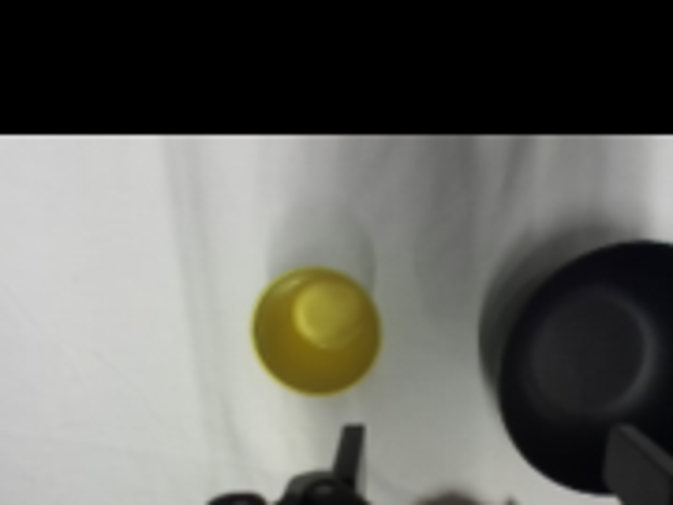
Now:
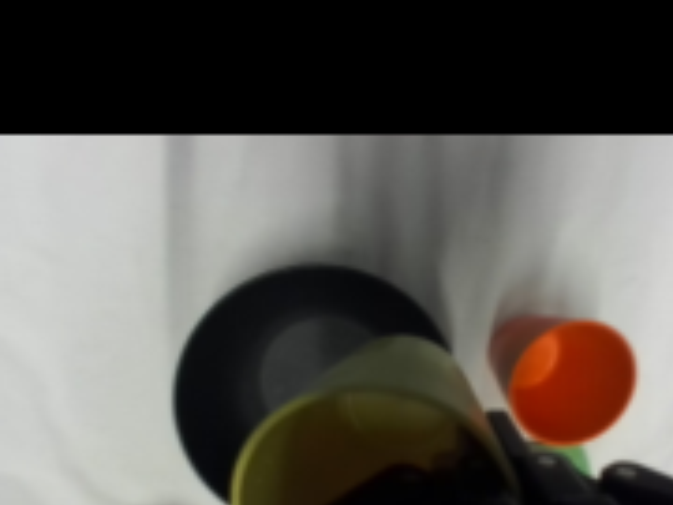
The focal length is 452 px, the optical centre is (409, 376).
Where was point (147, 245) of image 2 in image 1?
[432, 257]
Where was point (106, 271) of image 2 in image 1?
[398, 286]
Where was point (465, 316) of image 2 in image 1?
out of view
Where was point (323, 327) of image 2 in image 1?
[589, 306]
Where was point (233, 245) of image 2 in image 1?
[505, 244]
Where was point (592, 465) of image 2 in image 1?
out of view
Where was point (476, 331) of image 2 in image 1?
out of view
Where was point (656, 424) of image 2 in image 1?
out of view
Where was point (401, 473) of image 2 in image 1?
on the gripper
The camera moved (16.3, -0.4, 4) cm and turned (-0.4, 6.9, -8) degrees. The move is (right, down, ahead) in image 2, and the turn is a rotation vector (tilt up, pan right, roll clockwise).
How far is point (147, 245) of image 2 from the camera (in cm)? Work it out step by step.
Match in image 1: (432, 257)
Lens distortion: small
Corrected for the turn = (432, 257) rotated by (0.4, -6.9, 8) degrees = (394, 254)
Parallax in x = 394 − 147 = 247 px
Pixels from centre = 394 − 409 = -15 px
Depth = (focal length × move right − pixels from centre × move ahead) ÷ parallax = (452 × 16.3 − (-15) × 4) ÷ 247 = (7367.6 − (-60)) ÷ 247 = 7427.6 ÷ 247 = 30.1 cm
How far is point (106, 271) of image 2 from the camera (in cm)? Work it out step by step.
Match in image 1: (398, 286)
Lens distortion: small
Corrected for the turn = (398, 286) rotated by (0.4, -6.9, 8) degrees = (356, 277)
Parallax in x = 356 − 106 = 250 px
Pixels from centre = 356 − 409 = -53 px
Depth = (focal length × move right − pixels from centre × move ahead) ÷ parallax = (452 × 16.3 − (-53) × 4) ÷ 250 = (7367.6 − (-212)) ÷ 250 = 7579.6 ÷ 250 = 30.3 cm
